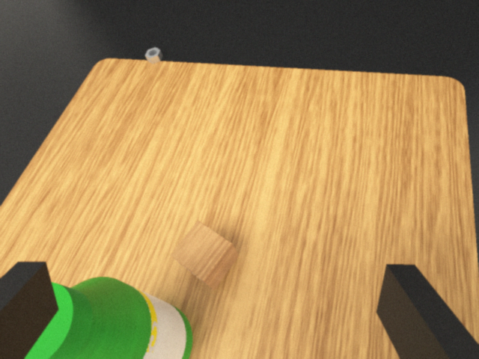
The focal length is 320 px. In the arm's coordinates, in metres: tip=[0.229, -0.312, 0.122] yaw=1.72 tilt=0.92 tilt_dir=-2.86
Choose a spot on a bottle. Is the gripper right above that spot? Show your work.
Bottle: at (112, 324)
Spot straight below the gripper: (261, 329)
Gap right in the image ≈ -0.054 m
Gap up in the image ≈ -0.007 m
Image right, in the arm's axes = (cos(yaw), sin(yaw)) = (cos(1.72), sin(1.72)) = (-0.149, 0.989)
Image up, in the arm's axes = (-sin(yaw), cos(yaw)) = (-0.989, -0.149)
Move = gap right × image right + gap up × image up = -0.054 × (-0.149, 0.989) + (-0.007) × (-0.989, -0.149) = (0.015, -0.052) m
Goal = tip + move = (0.229, -0.312) + (0.015, -0.052) = (0.244, -0.364) m
Distance to move = √(0.015² + (-0.052)²) = 0.054 m
Lined up (within 0.02 m)? 0.054 ≥ 0.02, so no
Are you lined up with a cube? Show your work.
Cube: at (206, 254)
Spot straight below the gripper: (261, 329)
Gap right in the image ≈ -0.033 m
Gap up in the image ≈ 0.042 m
Image right, in the arm's axes = (cos(yaw), sin(yaw)) = (cos(1.72), sin(1.72)) = (-0.149, 0.989)
Image up, in the arm's axes = (-sin(yaw), cos(yaw)) = (-0.989, -0.149)
Move = gap right × image right + gap up × image up = -0.033 × (-0.149, 0.989) + 0.042 × (-0.989, -0.149) = (-0.037, -0.039) m
Goal = tip + move = (0.229, -0.312) + (-0.037, -0.039) = (0.192, -0.351) m
Distance to move = √((-0.037)² + (-0.039)²) = 0.054 m
Lined up (within 0.02 m)? 0.054 ≥ 0.02, so no
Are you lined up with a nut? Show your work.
Nut: at (153, 55)
Spot straight below the gripper: (261, 329)
Gap right in the image ≈ -0.116 m
Gap up in the image ≈ 0.284 m
Image right, in the arm's axes = (cos(yaw), sin(yaw)) = (cos(1.72), sin(1.72)) = (-0.149, 0.989)
Image up, in the arm's axes = (-sin(yaw), cos(yaw)) = (-0.989, -0.149)
Move = gap right × image right + gap up × image up = -0.116 × (-0.149, 0.989) + 0.284 × (-0.989, -0.149) = (-0.264, -0.157) m
Goal = tip + move = (0.229, -0.312) + (-0.264, -0.157) = (-0.035, -0.469) m
Distance to move = √((-0.264)² + (-0.157)²) = 0.307 m
Lined up (within 0.02 m)? 0.307 ≥ 0.02, so no
